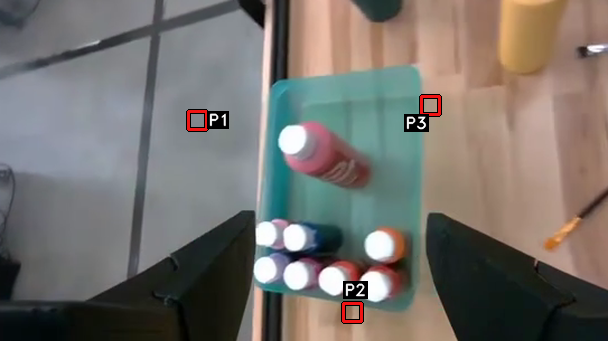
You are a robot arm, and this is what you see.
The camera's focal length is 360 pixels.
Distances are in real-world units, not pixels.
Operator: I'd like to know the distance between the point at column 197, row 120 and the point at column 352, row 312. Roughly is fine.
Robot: approximately 1490 mm
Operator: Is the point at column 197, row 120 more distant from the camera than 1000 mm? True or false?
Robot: true
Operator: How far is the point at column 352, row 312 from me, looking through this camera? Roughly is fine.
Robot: approximately 429 mm
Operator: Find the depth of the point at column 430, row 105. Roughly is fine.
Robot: approximately 430 mm
